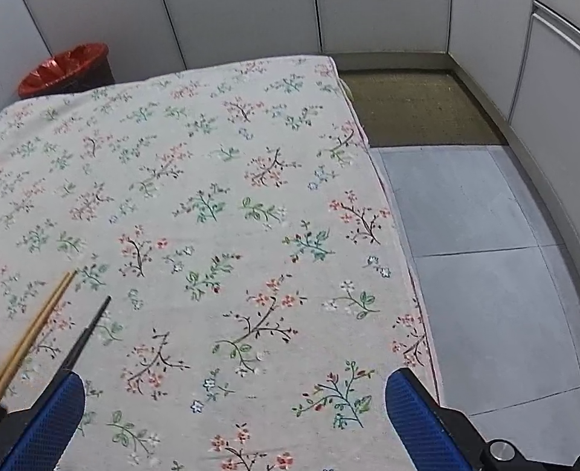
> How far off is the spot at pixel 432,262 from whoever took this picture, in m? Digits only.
0.653
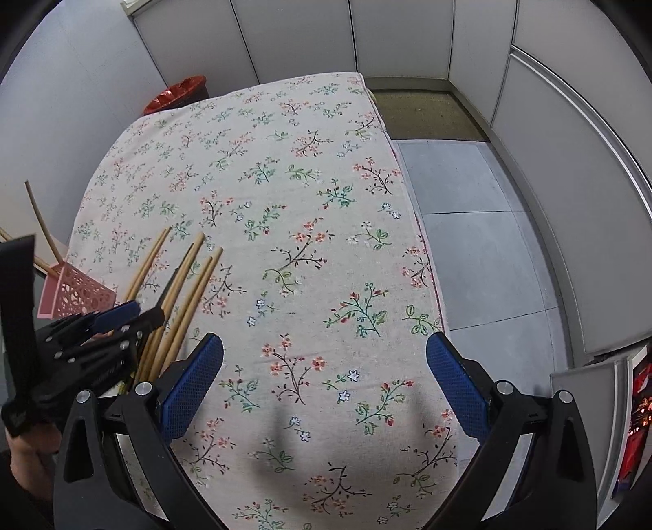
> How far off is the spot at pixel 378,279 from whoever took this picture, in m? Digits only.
0.212
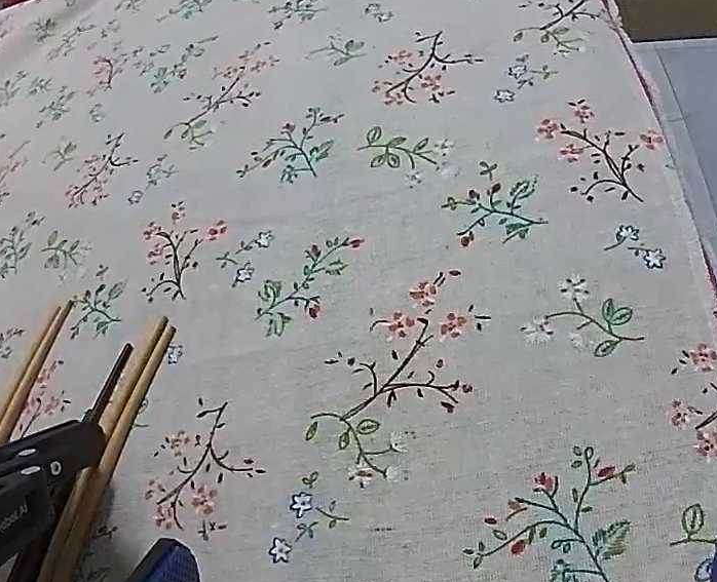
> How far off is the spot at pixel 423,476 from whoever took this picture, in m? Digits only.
0.202
